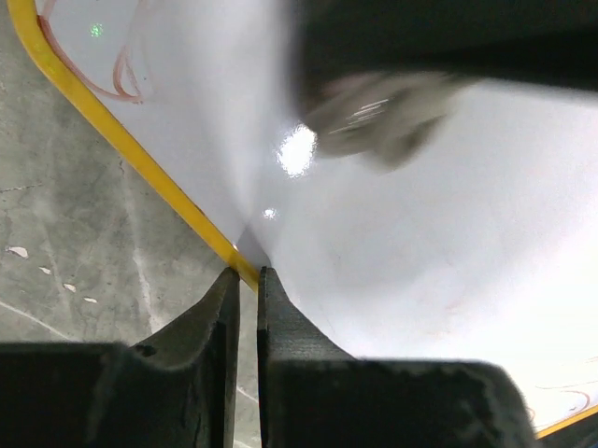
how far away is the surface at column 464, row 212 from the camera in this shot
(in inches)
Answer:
About 6.2 in.
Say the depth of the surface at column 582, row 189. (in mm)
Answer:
About 165 mm.
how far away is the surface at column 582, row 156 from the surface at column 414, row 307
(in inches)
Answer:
About 3.4 in.
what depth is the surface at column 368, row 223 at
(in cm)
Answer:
About 15.0 cm.
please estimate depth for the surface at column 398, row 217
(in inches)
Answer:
About 6.0 in.
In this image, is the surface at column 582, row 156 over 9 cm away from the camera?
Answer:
Yes.
